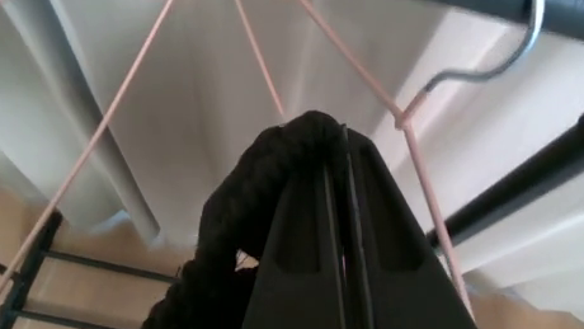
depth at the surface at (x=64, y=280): 118.5 centimeters
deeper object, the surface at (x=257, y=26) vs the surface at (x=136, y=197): the surface at (x=136, y=197)
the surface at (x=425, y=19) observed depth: 40.1 centimeters
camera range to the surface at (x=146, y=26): 47.9 centimeters
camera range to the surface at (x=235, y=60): 51.2 centimeters
